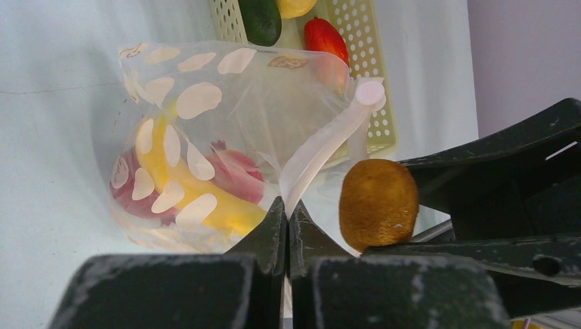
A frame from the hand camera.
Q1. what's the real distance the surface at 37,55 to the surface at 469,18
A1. 885 mm

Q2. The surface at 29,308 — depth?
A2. 275 mm

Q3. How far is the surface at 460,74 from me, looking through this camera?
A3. 679 mm

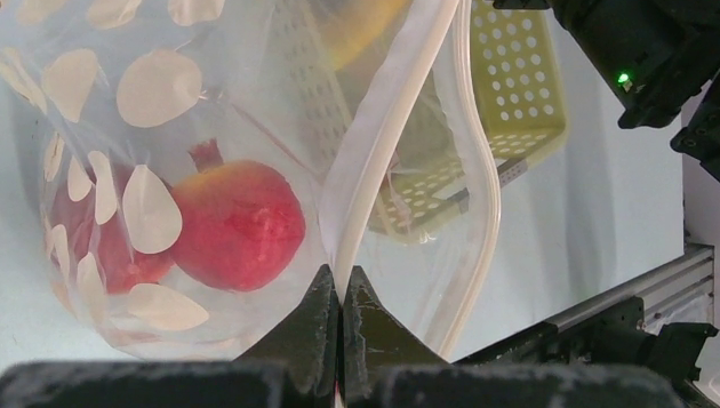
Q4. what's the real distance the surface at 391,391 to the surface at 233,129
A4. 332 mm

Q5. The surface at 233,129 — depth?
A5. 347 mm

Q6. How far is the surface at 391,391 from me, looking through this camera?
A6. 35 mm

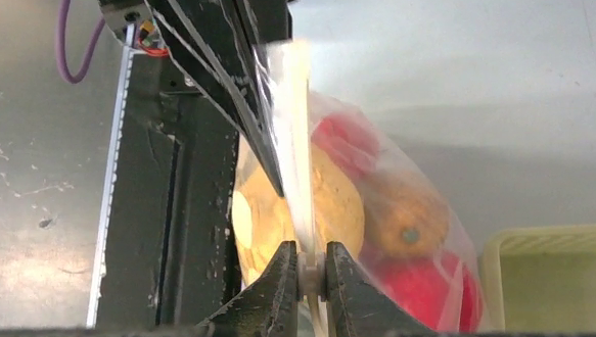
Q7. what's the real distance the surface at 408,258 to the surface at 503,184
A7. 183 mm

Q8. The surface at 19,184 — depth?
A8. 451 mm

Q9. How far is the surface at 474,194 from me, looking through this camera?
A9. 370 mm

